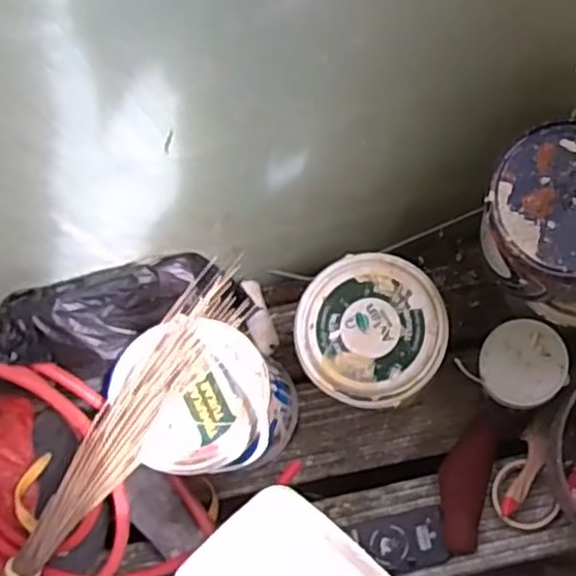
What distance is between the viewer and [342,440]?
3.293 ft

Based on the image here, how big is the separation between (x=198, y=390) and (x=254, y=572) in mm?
334

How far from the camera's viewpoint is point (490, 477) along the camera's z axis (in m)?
0.913

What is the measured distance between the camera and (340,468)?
0.992m

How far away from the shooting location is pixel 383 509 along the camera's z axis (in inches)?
37.34

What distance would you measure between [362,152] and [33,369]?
1.623ft

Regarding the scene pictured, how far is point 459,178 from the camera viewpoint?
2.840ft

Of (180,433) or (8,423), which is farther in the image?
(8,423)

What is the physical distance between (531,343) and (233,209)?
400 millimetres

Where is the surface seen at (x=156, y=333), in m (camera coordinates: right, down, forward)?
(-0.147, 0.059, 0.872)

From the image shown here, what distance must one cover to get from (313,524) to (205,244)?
1.564 ft

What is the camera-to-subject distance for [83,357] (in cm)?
94.0

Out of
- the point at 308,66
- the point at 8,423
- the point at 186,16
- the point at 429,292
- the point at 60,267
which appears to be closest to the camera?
the point at 186,16

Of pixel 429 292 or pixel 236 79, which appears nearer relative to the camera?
pixel 236 79

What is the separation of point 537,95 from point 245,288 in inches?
19.24

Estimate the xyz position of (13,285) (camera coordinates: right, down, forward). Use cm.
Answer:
(-33.1, 0.5, 97.5)

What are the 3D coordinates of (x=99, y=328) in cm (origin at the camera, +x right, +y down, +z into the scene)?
(-22.4, 5.7, 93.7)

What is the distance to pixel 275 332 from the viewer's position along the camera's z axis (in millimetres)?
1058

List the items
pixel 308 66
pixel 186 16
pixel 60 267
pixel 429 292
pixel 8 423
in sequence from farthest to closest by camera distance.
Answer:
pixel 8 423
pixel 60 267
pixel 429 292
pixel 308 66
pixel 186 16

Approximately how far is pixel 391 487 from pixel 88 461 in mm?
401

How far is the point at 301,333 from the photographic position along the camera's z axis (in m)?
0.850

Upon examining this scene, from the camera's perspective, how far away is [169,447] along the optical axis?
2.753 feet

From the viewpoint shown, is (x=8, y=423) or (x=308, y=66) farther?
(x=8, y=423)
